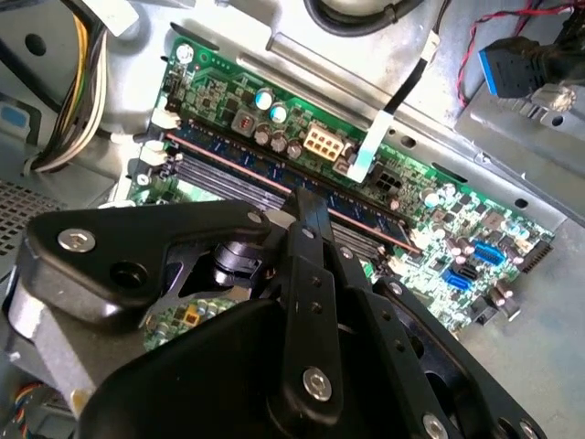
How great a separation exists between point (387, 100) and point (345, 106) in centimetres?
2.3

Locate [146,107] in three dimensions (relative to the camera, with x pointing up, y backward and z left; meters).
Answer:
(0.060, -0.194, 0.078)

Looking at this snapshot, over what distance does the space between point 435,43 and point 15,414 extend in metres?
0.296

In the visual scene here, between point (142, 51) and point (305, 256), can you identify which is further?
point (142, 51)

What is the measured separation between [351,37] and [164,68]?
9.6 cm

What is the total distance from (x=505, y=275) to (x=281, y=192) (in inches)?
6.30

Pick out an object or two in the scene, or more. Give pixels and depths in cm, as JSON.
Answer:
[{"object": "ram", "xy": [229, 163], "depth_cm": 16.8}]

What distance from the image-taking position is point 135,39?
179mm

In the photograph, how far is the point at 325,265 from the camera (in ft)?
0.396

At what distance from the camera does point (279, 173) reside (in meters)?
0.179

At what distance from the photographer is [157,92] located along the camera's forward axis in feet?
0.627

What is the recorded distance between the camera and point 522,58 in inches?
5.30

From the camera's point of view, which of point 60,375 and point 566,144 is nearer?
point 60,375

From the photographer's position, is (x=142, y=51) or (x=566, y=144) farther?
(x=142, y=51)

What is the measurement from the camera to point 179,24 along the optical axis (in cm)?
17.5

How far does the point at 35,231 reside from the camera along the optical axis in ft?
0.219

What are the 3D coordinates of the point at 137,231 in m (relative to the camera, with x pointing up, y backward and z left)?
(-0.003, -0.081, 0.035)

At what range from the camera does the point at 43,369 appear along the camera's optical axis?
71 millimetres
